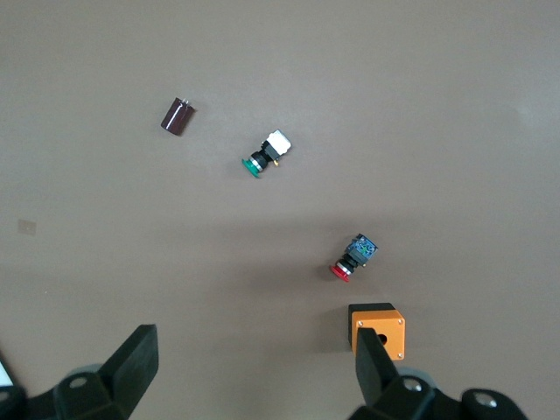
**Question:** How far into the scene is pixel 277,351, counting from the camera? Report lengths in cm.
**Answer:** roughly 60.2 cm

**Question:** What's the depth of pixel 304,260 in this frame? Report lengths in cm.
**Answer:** roughly 57.8 cm

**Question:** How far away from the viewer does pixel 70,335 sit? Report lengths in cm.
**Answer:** roughly 59.5 cm

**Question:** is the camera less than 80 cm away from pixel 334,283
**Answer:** yes

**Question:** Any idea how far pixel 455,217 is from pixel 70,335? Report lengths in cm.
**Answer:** roughly 70.1 cm

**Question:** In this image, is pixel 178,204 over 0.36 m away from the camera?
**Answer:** yes

